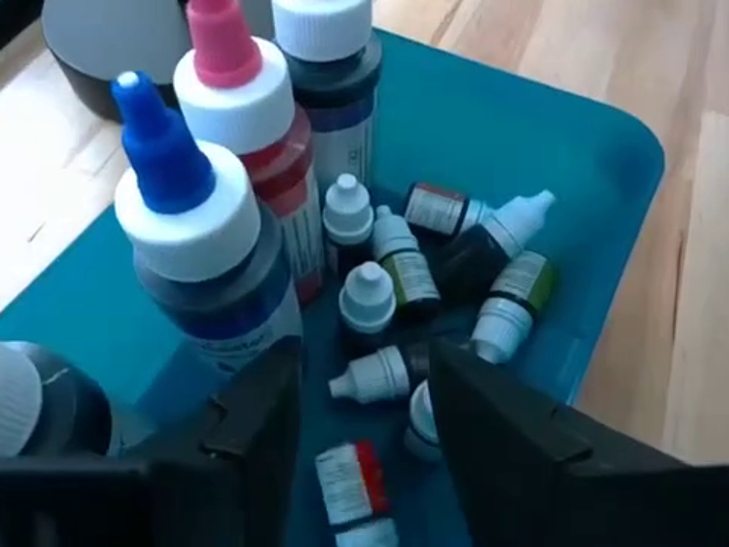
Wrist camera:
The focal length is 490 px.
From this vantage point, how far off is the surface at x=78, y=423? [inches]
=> roughly 3.7 inches
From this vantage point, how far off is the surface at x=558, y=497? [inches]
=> roughly 2.4 inches
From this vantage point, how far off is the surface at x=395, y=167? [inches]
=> roughly 7.8 inches
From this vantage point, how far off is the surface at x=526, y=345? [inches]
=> roughly 7.0 inches
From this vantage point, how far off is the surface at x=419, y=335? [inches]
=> roughly 7.0 inches
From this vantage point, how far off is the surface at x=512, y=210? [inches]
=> roughly 7.1 inches
